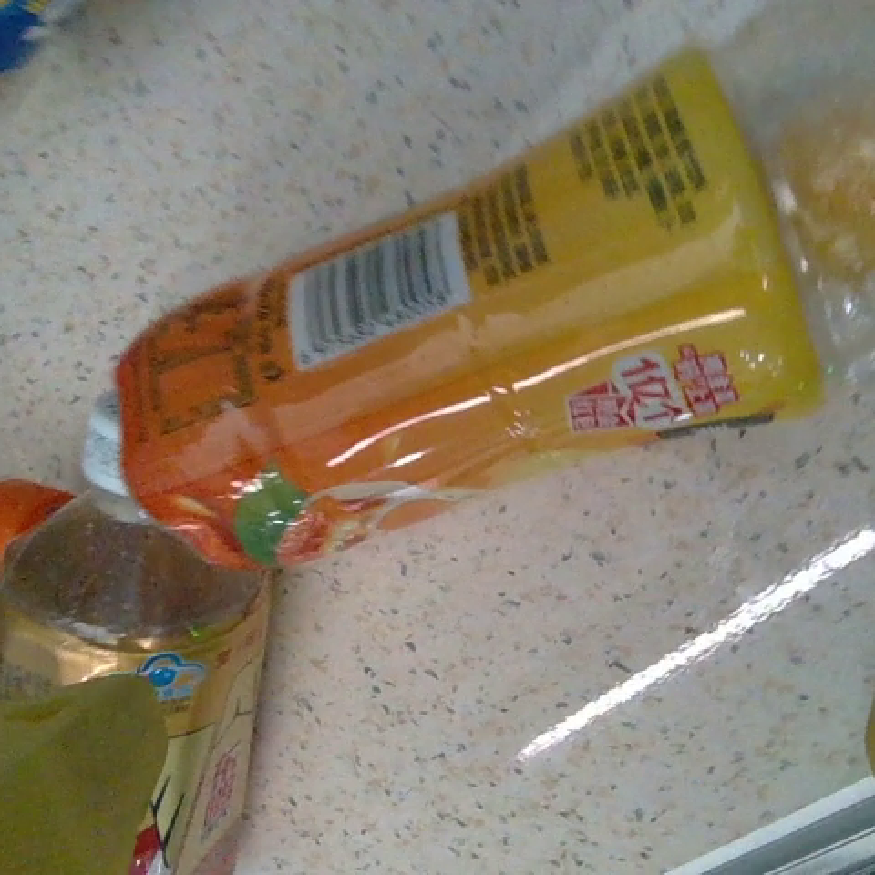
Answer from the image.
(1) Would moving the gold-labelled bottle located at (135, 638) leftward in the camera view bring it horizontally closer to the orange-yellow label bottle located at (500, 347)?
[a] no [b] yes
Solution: a
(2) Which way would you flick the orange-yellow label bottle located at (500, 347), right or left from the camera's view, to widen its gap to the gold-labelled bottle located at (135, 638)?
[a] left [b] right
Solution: b
